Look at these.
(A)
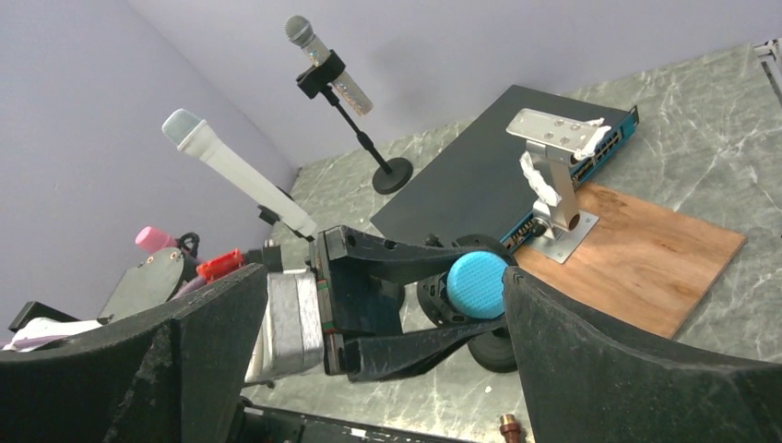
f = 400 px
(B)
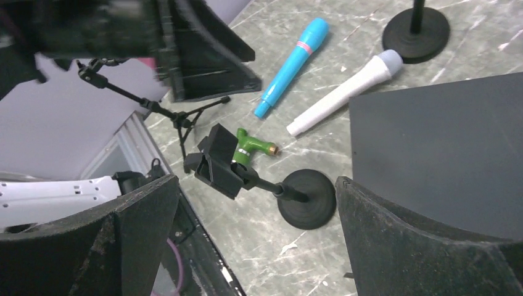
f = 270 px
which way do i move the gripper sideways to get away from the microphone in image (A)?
right
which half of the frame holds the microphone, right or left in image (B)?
right
